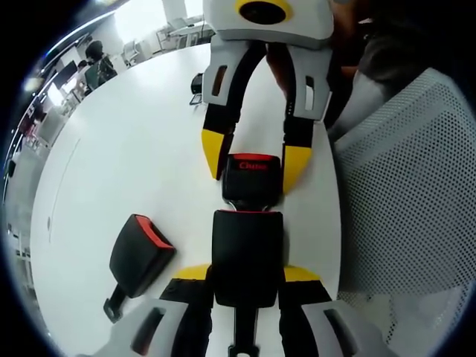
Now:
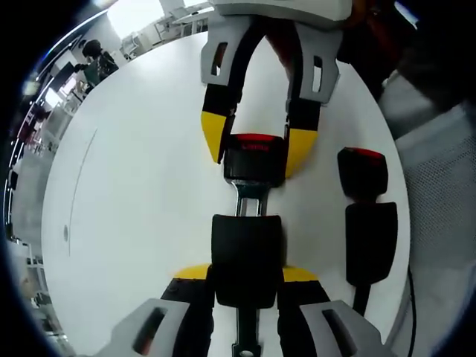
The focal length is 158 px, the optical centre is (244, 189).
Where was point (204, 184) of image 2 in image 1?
[125, 189]
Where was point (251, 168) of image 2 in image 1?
moved
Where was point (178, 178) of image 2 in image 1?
[113, 184]
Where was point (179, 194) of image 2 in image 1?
[112, 196]
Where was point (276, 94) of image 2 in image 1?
[196, 111]
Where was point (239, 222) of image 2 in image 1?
moved
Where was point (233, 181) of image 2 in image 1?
moved
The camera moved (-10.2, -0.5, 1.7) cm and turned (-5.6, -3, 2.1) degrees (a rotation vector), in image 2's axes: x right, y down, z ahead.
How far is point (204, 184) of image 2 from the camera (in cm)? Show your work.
Same point in image 1: (125, 189)
Lens distortion: too large to triangulate
Depth by eye ≈ 14.6 cm
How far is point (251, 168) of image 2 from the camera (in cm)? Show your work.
Same point in image 1: it moved, so can't triangulate
Depth by eye ≈ 12.3 cm
